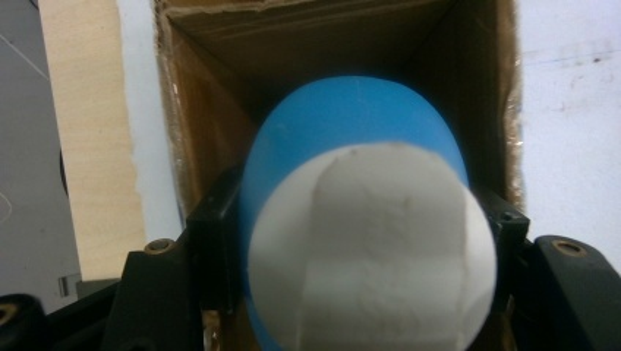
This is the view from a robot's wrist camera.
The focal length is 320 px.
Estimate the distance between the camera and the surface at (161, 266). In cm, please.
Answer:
roughly 6.7 centimeters
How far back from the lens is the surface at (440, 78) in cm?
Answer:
roughly 12.6 centimeters
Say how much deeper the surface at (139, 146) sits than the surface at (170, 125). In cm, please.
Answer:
roughly 18.1 centimeters
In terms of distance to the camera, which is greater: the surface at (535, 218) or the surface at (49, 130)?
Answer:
the surface at (49, 130)
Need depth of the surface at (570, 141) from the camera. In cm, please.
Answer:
roughly 23.8 centimeters
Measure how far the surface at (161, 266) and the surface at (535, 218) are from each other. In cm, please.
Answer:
roughly 27.0 centimeters
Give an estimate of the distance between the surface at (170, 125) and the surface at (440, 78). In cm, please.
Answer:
roughly 10.2 centimeters
